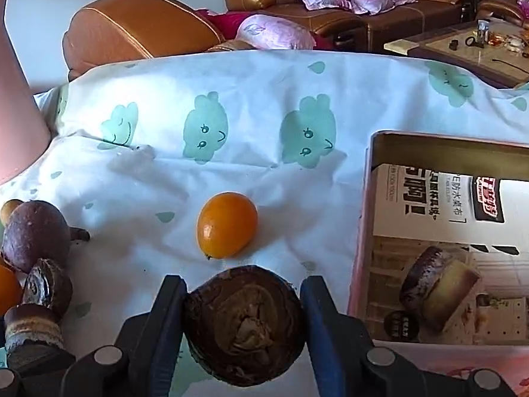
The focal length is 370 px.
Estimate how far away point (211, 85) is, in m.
0.313
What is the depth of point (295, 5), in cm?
213.5
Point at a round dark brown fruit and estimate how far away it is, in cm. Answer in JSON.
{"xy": [244, 320], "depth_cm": 10.0}
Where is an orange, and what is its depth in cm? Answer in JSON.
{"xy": [228, 220], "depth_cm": 20.7}
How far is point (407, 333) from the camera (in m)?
0.157
